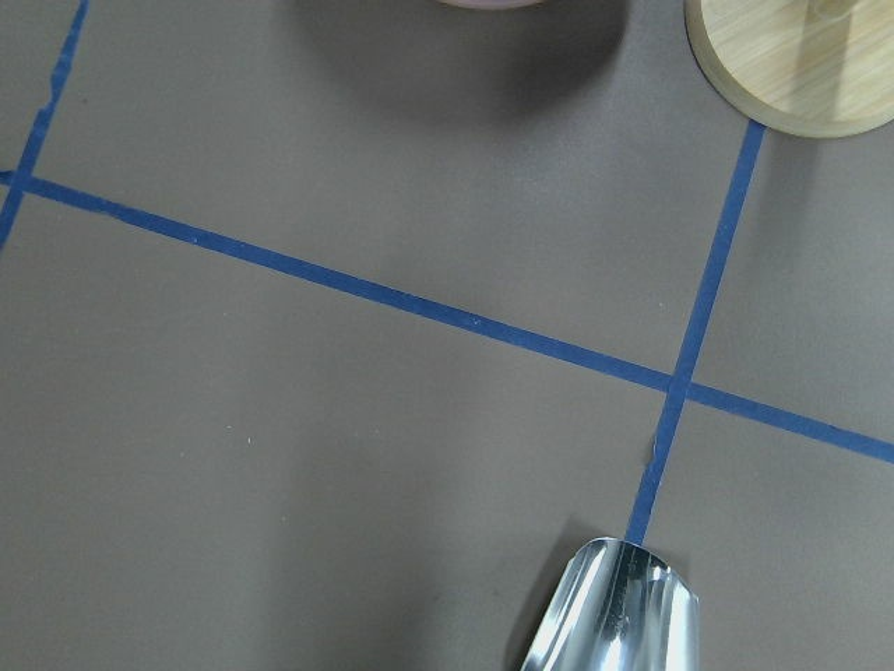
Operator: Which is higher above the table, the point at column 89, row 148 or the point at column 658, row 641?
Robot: The point at column 658, row 641 is higher.
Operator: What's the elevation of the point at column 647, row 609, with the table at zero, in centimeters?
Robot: It's 1.8 centimeters up.
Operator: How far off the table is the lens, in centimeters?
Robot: It's 36.2 centimeters up.
